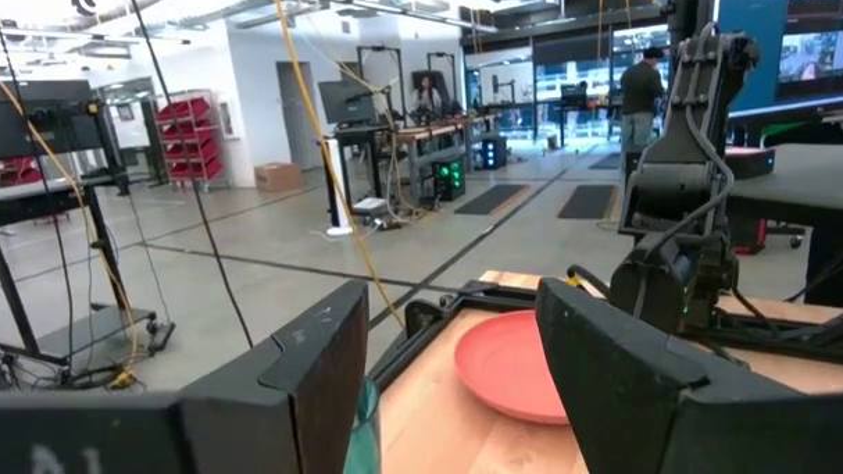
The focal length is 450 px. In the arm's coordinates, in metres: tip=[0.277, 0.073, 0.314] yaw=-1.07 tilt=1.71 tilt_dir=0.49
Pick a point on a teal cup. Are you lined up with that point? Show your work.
Teal cup: at (364, 446)
Going straight down, the gripper lands: below the picture
Offset right in the picture: about -0.063 m
Offset up in the picture: about 0.184 m
Picture right, in the arm's axes = (cos(yaw), sin(yaw)) = (cos(-1.07), sin(-1.07)) = (0.480, -0.877)
Picture up, in the arm's axes = (-sin(yaw), cos(yaw)) = (0.877, 0.480)
Move = offset right * picture right + offset up * picture up = -0.063 * (0.480, -0.877) + 0.184 * (0.877, 0.480) = (0.131, 0.144) m
Goal = tip + move = (0.277, 0.073) + (0.131, 0.144) = (0.408, 0.217) m
Length of the move = sqrt(0.131^2 + 0.144^2) = 0.195 m
Lined up (within 0.02 m)? 0.195 >= 0.02, so no
